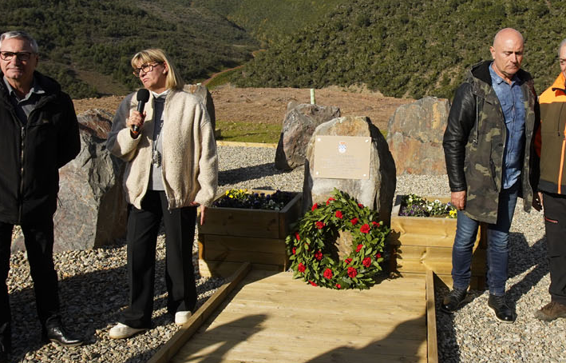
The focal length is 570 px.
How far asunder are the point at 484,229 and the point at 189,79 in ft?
143

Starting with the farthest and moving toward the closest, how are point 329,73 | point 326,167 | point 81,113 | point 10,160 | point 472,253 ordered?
point 329,73, point 81,113, point 326,167, point 472,253, point 10,160

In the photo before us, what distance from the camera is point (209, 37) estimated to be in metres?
66.1

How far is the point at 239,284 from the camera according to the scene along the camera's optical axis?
17.1 feet

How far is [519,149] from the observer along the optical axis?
4151 mm

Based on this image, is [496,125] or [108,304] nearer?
[496,125]

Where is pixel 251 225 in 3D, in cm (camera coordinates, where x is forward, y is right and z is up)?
(559, -29, -43)

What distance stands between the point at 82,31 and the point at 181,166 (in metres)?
50.0

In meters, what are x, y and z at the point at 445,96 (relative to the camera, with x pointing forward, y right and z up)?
(36.84, 10.79, 5.63)

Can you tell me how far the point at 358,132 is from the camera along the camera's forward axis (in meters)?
5.69

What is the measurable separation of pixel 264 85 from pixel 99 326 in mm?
41767

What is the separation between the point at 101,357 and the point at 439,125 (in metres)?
8.42

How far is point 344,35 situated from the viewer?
48512 mm

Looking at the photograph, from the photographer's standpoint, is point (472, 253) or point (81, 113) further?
point (81, 113)

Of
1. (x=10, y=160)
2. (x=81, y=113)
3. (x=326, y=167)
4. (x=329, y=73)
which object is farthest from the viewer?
(x=329, y=73)

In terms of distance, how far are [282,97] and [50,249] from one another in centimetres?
2441

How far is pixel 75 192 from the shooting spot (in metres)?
6.84

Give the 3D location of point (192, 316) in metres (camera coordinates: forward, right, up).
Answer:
(4.39, -0.67, -1.03)

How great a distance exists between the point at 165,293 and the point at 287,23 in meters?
72.6

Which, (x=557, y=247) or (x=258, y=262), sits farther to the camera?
(x=258, y=262)

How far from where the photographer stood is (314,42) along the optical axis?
160ft

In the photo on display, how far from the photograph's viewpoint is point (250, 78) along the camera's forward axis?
46.9 m

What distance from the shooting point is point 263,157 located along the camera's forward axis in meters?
13.0
